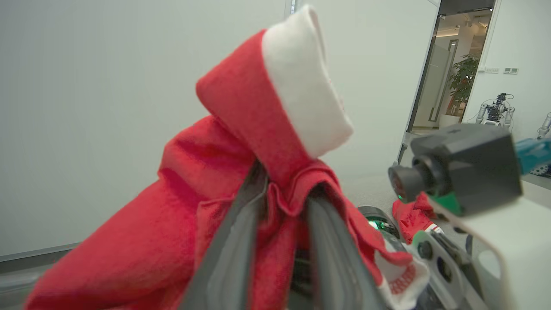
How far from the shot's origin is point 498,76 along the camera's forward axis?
2983mm

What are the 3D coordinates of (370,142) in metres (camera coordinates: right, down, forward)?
(0.559, -0.035, 1.262)

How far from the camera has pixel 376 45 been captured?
105.4cm

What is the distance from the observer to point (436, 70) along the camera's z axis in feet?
13.561

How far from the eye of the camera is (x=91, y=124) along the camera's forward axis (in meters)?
0.589

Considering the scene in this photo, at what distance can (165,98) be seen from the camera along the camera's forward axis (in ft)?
2.189

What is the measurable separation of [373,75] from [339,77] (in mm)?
239

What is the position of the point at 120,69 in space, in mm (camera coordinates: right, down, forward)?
(-448, -225, 584)

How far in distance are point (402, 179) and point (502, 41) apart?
14.896 ft

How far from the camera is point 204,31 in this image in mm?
666

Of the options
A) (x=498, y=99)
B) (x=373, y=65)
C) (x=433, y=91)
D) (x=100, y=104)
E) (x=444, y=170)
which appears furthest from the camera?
(x=433, y=91)

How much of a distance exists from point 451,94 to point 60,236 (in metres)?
6.053

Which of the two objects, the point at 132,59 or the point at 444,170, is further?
the point at 132,59

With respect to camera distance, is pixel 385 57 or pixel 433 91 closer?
pixel 385 57

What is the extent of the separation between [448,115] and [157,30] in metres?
5.598

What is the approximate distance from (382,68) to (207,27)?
2.994 feet

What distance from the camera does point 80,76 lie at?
54.3 cm

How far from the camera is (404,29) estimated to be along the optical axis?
3.640ft

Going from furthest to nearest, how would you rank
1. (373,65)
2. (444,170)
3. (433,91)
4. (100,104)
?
(433,91), (373,65), (100,104), (444,170)

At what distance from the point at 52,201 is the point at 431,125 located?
18.730 ft

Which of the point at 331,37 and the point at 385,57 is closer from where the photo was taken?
the point at 331,37

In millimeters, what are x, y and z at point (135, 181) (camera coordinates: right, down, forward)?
(-476, 114, 697)

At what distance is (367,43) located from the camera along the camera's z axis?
102.1 centimetres
